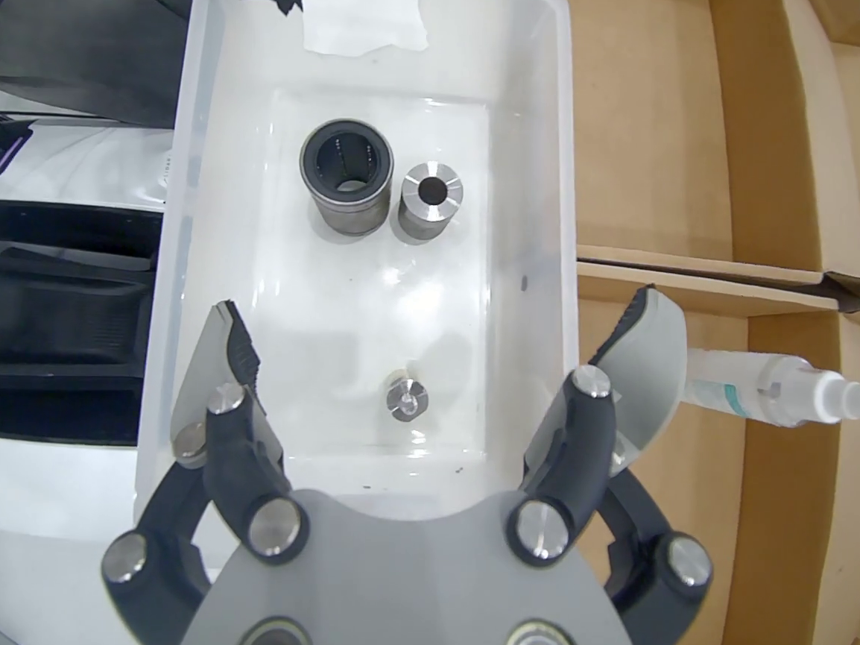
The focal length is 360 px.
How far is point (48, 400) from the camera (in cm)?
50.1
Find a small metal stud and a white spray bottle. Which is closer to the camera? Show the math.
Small metal stud: pixel (407, 401), depth ~ 20.7 cm
White spray bottle: pixel (781, 397), depth ~ 17.3 cm
Compare the depths: 17.3 < 20.7
Closer to the camera: white spray bottle
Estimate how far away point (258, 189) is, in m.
0.26
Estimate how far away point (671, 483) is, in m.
0.27
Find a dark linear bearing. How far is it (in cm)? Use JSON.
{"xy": [347, 177], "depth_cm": 24.7}
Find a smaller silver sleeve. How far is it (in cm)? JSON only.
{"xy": [431, 197], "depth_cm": 22.7}
